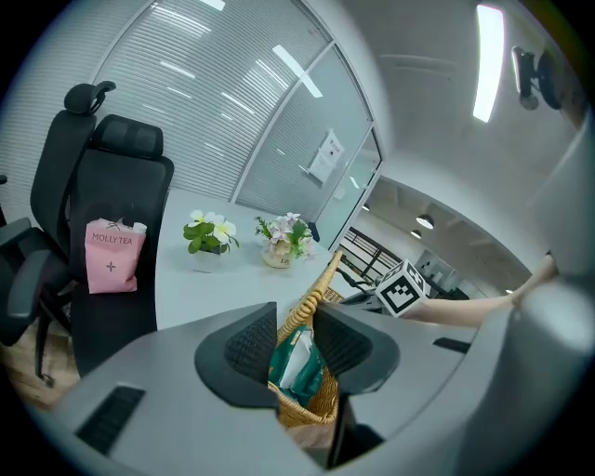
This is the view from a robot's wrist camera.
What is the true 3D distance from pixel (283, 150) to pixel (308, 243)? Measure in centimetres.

86.4 centimetres

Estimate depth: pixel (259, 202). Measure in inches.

44.0 inches

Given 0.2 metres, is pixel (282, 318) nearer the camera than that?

no

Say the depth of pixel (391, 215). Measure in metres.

3.967 metres

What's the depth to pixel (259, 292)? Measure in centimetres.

35.6 centimetres

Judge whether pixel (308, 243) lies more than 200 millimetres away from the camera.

yes

